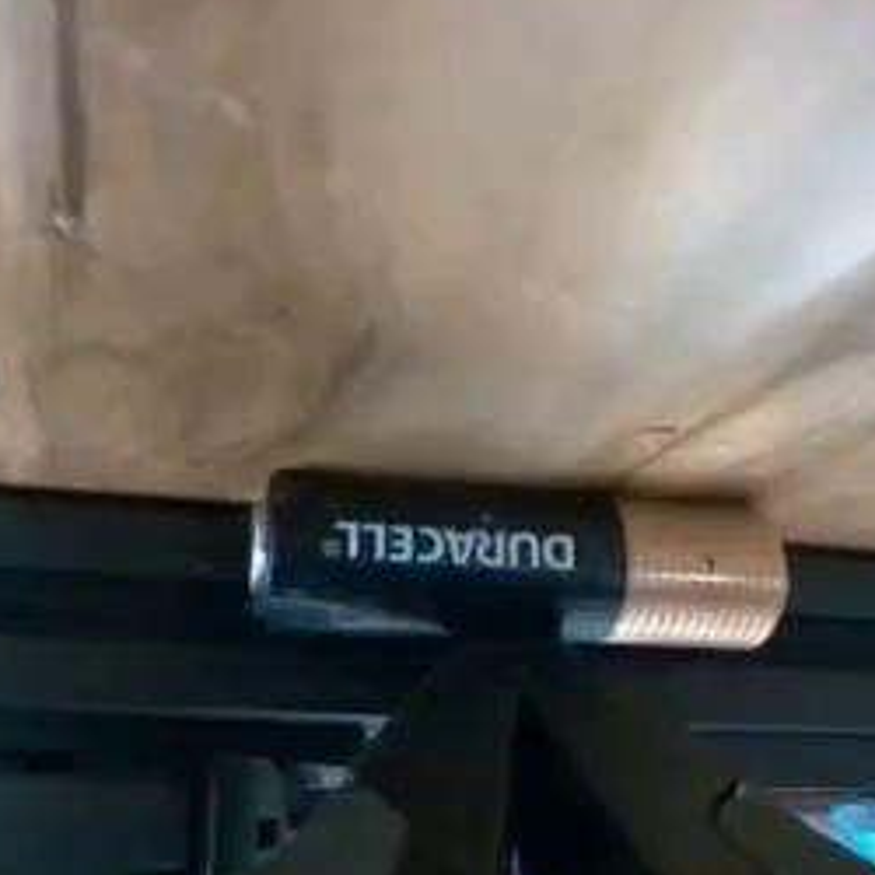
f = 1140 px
[request] I'm curious how long the battery at 516,565 is.
[reply] around 0.049 m
[request] Hey, how wide's the battery at 516,565?
[reply] around 0.014 m
[request] depth from camera for the battery at 516,565
[reply] around 0.100 m
